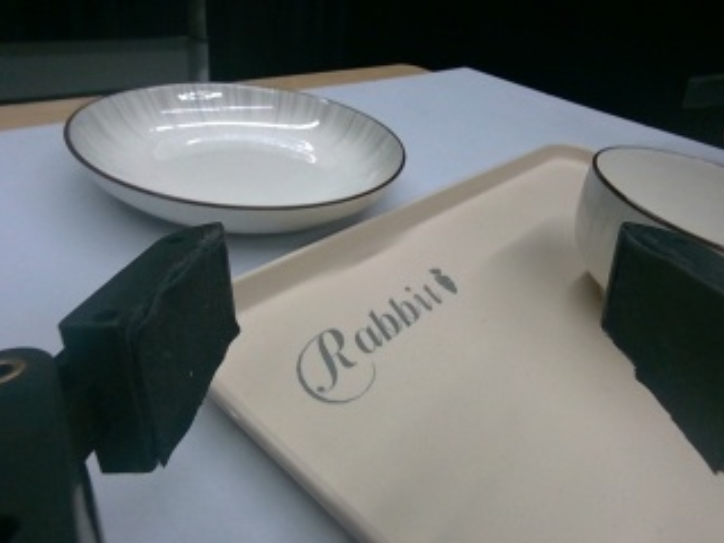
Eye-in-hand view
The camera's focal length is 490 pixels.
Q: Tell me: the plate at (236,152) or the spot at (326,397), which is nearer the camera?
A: the spot at (326,397)
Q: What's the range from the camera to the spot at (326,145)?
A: roughly 34.0 cm
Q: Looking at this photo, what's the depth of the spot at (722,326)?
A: roughly 7.1 cm
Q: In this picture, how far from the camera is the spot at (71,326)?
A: roughly 6.7 cm
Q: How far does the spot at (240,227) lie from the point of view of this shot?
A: roughly 22.6 cm
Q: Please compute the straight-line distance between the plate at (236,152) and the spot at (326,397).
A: roughly 20.3 cm
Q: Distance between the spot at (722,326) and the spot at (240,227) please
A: roughly 19.2 cm
